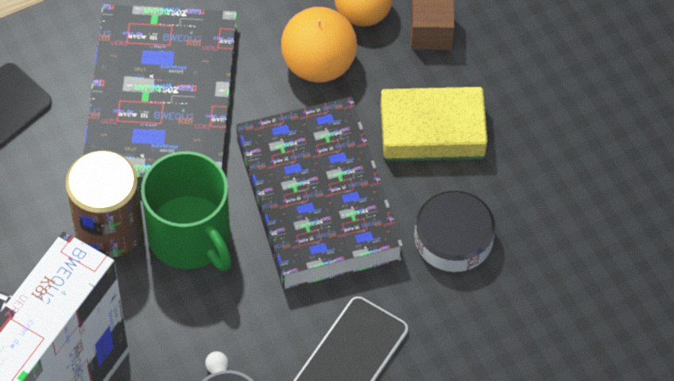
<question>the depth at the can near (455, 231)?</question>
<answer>That's 7.5 feet.</answer>
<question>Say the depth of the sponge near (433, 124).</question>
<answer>That's 7.7 feet.</answer>
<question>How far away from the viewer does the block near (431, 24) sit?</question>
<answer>7.9 feet from the camera.</answer>
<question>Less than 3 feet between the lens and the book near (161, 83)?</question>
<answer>nope</answer>
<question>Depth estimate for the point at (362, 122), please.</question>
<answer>Looks like 7.9 feet.</answer>
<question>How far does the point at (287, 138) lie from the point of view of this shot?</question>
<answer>7.7 feet from the camera.</answer>
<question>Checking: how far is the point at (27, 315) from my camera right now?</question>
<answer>The point at (27, 315) sits about 6.7 feet away.</answer>
